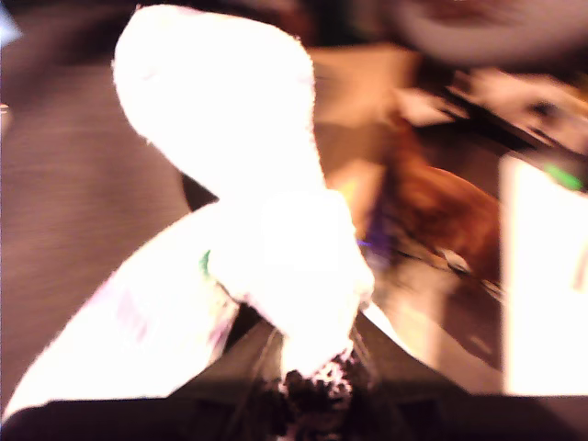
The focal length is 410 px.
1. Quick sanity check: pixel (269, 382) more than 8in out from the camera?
No.
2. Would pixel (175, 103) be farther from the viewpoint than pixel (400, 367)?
Yes.
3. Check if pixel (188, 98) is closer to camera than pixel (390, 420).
No.
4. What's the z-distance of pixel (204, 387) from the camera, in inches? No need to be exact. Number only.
3
